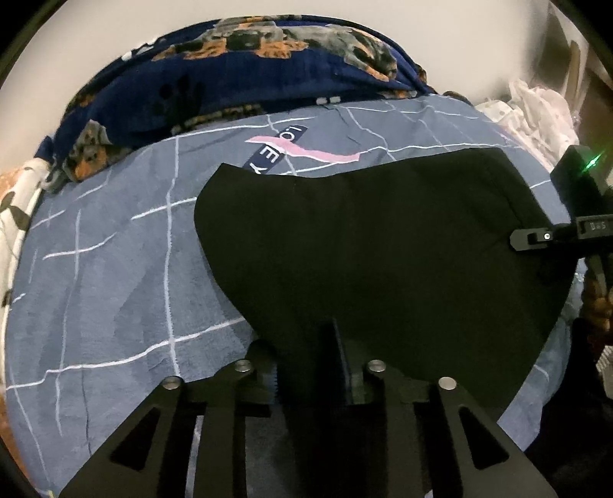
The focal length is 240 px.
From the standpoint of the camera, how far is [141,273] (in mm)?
152

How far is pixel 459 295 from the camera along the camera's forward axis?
0.422 feet

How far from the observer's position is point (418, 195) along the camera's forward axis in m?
0.158

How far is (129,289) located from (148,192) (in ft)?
0.358

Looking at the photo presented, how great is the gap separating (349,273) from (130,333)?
6.16 inches

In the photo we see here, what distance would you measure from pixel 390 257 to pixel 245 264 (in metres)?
0.086

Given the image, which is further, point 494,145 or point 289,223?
point 494,145

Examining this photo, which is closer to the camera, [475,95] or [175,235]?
[175,235]

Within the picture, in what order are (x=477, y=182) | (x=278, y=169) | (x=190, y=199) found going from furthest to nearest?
(x=278, y=169) > (x=190, y=199) > (x=477, y=182)

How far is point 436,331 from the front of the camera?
118mm

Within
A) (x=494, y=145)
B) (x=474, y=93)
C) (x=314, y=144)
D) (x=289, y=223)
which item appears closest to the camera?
(x=289, y=223)

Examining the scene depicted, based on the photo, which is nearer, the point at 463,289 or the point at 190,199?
the point at 463,289

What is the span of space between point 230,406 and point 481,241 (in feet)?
0.629

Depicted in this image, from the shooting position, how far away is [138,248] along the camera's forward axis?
0.164 meters

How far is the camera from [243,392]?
6.7 centimetres

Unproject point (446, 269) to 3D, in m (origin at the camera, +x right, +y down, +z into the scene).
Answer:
(0.092, 0.006, 0.137)

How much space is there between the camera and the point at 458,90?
58.6cm

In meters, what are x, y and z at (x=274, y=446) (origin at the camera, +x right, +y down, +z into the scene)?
(-0.019, 0.105, 0.101)

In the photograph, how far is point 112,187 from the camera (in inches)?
7.69

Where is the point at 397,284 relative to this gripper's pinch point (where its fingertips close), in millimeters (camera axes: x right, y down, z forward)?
(53, -20, 0)

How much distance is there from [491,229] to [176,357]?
252 mm

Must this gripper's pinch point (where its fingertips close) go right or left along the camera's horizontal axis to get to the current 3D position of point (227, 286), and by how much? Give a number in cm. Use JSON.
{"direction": "left", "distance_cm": 4.3}

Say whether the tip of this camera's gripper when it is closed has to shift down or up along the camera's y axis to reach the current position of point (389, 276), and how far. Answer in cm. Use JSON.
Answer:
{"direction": "up", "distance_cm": 2.5}

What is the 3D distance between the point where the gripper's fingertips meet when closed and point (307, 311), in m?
0.017

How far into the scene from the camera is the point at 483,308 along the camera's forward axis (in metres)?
0.122

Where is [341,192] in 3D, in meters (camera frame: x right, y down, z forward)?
(0.023, -0.046, 0.156)

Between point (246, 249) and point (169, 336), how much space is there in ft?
0.263
